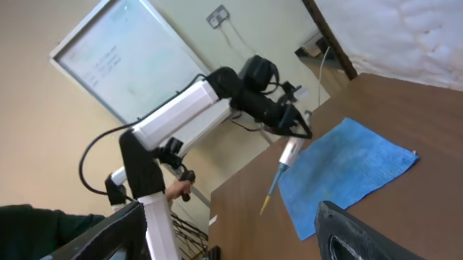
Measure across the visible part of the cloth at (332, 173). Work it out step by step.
Physical size ≈ 30.4 cm
Opposite edges: (286, 205), (384, 138)
Size in pixels = √((384 − 286)² + (205 − 138)²) = 119 px
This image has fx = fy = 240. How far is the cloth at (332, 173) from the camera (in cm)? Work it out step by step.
Depth = focal length × physical size ÷ size in pixels = 240 × 30.4 ÷ 119 = 61.3 cm
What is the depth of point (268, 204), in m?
0.73
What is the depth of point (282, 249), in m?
0.56
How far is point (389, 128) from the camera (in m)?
0.60
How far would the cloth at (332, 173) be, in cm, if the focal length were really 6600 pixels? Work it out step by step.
Depth = focal length × physical size ÷ size in pixels = 6600 × 30.4 ÷ 119 = 1686.1 cm
